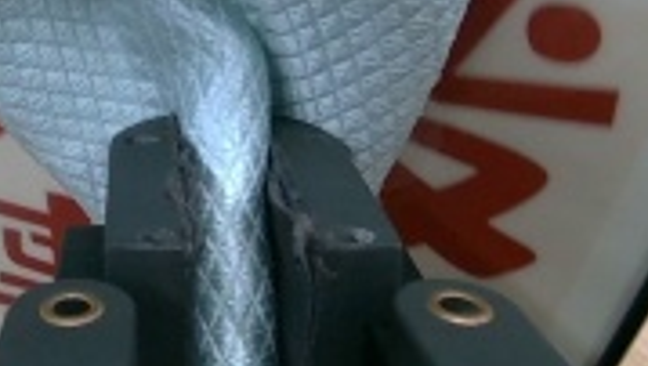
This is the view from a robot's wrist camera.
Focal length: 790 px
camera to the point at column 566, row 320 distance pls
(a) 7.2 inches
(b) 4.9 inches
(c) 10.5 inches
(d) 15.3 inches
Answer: b
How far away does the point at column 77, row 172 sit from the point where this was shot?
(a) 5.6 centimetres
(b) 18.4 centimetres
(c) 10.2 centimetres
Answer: c
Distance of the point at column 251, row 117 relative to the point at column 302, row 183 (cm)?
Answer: 1.1 centimetres
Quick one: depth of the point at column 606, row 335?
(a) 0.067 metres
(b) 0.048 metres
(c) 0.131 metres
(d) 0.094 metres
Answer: c
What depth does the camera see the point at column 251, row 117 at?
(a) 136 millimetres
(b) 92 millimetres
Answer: b
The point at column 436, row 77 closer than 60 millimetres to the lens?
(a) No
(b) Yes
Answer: a
